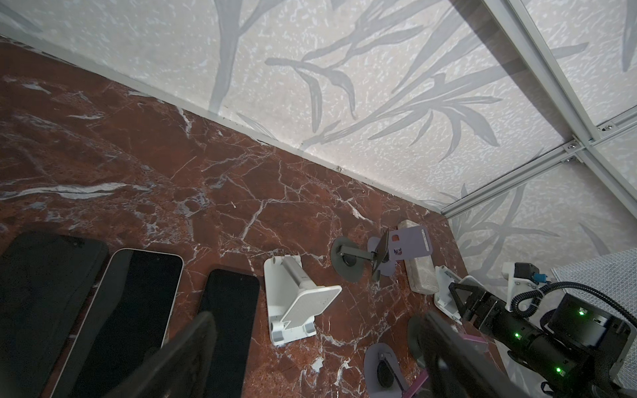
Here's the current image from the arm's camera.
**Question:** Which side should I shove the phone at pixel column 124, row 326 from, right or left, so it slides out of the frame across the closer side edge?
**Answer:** Right

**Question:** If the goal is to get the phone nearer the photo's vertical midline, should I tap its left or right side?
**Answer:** Left

